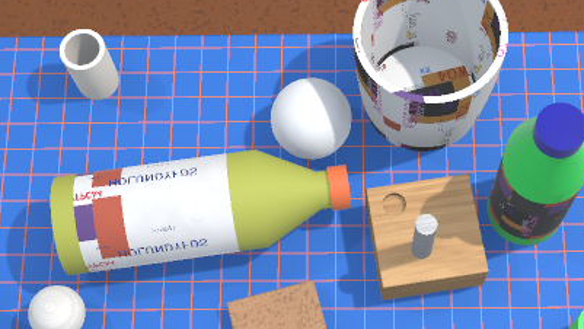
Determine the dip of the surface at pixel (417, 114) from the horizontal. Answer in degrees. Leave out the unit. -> 88
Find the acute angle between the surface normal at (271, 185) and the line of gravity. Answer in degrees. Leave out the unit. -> 28
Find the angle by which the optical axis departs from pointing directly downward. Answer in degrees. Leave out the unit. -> 21
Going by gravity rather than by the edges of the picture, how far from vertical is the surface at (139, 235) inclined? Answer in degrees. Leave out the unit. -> 48
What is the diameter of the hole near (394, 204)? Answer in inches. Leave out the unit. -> 0.6
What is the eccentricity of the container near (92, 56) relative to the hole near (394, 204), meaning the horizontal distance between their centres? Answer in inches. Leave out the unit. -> 9.5
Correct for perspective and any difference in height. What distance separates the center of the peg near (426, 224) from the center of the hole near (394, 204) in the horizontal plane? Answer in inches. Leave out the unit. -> 1.4
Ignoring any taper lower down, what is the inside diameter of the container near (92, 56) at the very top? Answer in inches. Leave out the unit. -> 1.0
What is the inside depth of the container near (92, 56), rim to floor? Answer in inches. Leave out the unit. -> 2.0
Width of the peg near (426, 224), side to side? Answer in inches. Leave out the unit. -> 0.5
